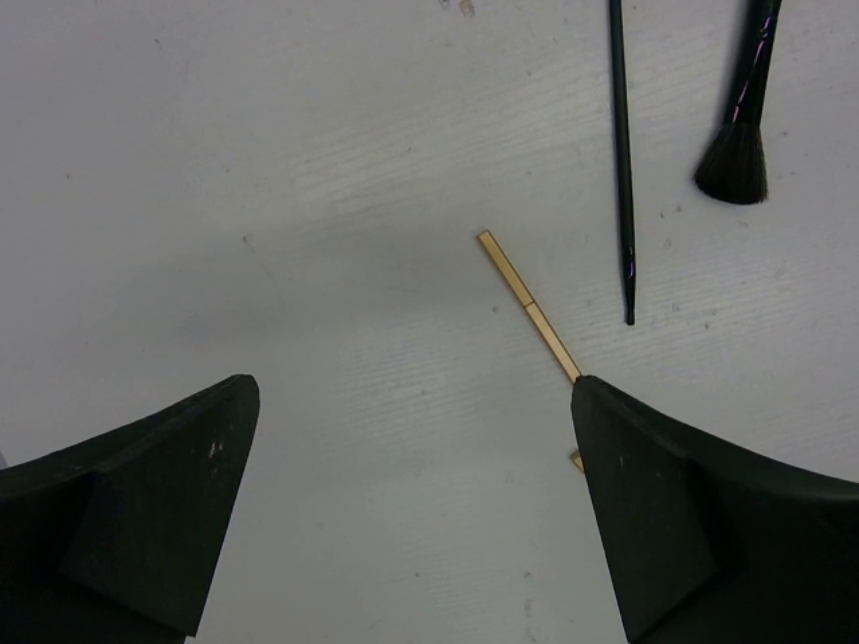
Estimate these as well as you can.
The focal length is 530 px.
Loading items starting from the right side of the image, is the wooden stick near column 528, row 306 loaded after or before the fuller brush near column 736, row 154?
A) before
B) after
B) after
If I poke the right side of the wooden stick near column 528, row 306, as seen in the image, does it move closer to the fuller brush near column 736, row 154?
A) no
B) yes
A) no
